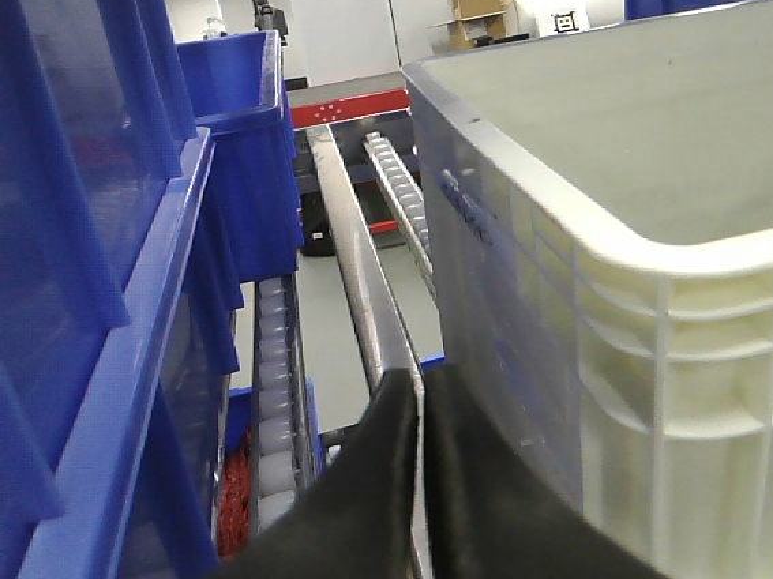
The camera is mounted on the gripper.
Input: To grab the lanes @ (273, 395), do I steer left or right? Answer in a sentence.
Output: Relative to the gripper, the lanes @ (273, 395) are on the left.
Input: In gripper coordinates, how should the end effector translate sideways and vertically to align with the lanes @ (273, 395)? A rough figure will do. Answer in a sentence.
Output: The in-plane displacement from the gripper axis to the lanes @ (273, 395) amounts to 10 centimetres to the left and 22 centimetres down.
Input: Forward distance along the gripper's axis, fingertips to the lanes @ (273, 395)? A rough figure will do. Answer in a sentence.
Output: The approach-axis offset between the TCP and the lanes @ (273, 395) is 32 centimetres.
